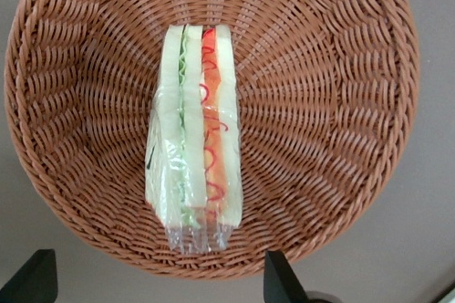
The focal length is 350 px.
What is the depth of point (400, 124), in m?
0.253
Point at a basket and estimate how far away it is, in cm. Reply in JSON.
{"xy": [333, 74], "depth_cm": 28.4}
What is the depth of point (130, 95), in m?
0.289
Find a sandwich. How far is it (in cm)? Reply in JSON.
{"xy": [196, 151], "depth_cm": 20.9}
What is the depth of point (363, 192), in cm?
27.1
